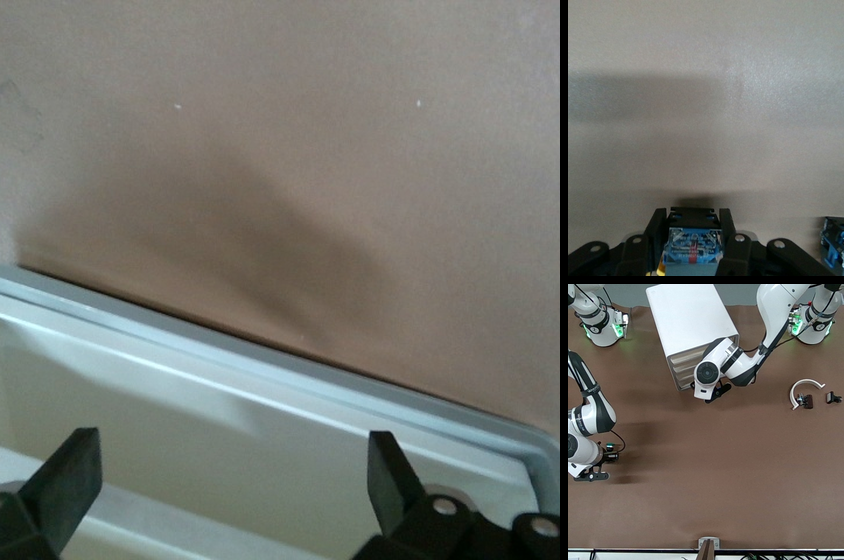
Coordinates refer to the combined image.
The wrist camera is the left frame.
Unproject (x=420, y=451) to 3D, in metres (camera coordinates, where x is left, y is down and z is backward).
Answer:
(-0.056, 0.069, -0.182)

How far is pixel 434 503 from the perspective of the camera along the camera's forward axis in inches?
4.28

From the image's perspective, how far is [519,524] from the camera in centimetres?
10.0

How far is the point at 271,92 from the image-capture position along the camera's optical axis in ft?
0.488

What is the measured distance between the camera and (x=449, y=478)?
18.4 cm

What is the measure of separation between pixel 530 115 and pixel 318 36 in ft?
0.222

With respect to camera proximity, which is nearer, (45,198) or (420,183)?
(420,183)

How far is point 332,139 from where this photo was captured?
15.2 cm

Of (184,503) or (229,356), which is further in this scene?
(184,503)

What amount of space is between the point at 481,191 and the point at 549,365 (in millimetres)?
80

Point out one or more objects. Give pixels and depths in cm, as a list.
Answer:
- drawer (238, 397): 19.0 cm

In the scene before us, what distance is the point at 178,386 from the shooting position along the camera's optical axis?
19.4cm

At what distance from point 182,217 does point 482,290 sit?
11.8 centimetres

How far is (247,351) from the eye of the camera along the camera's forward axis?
199mm

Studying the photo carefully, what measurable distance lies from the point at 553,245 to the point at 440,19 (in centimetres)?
8.2

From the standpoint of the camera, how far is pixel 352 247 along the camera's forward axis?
172 mm

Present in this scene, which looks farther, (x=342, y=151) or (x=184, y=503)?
(x=184, y=503)

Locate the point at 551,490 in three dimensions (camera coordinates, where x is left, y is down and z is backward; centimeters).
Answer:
(-10.6, 8.2, -17.8)
